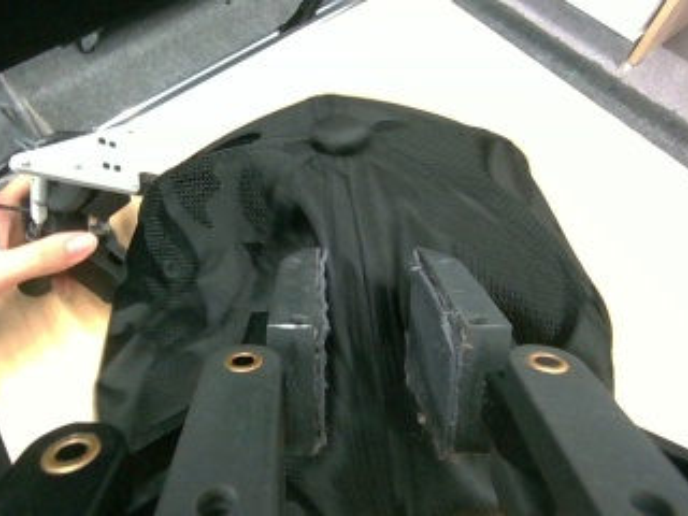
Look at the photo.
Compute the depth of the spot at x=676, y=39 in camera coordinates. Give it in m. Digits only. -> 1.41
Using depth, how far is the spot at x=323, y=61 from the spot at x=676, y=39 (m)? Digits only. -> 1.40
Farther one, the spot at x=555, y=63 or the spot at x=680, y=211? -> spot at x=555, y=63
How much greater is the camera distance to the spot at x=69, y=35 than to the spot at x=220, y=82 (m)? Digits only. -> 0.78
